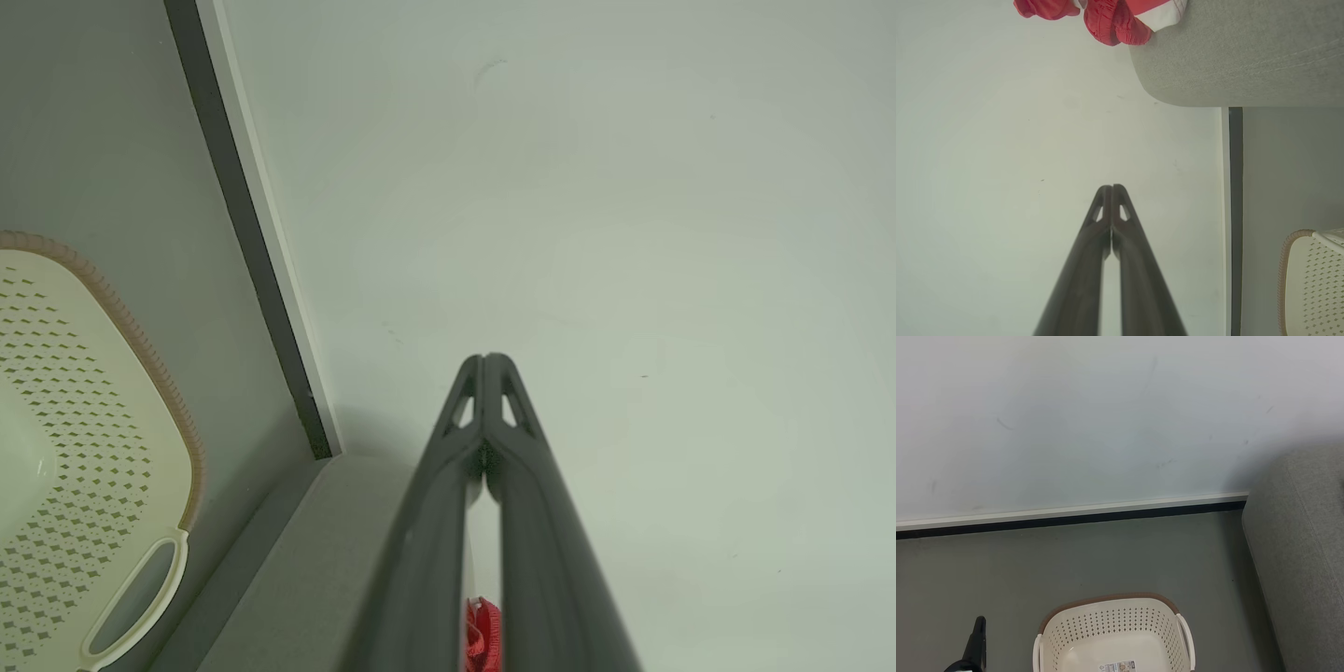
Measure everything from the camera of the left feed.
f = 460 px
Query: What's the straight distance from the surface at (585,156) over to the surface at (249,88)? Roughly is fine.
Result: Around 0.30 m
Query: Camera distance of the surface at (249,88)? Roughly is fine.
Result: Around 0.41 m
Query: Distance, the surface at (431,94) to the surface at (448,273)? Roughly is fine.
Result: Around 0.16 m
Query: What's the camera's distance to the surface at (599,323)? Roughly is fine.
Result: Around 0.41 m
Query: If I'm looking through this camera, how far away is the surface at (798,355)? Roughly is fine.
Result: Around 0.37 m
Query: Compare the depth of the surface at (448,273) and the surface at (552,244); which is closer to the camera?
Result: The surface at (552,244)
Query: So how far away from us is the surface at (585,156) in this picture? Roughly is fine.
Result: Around 0.34 m
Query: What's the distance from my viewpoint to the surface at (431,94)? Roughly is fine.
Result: Around 0.35 m
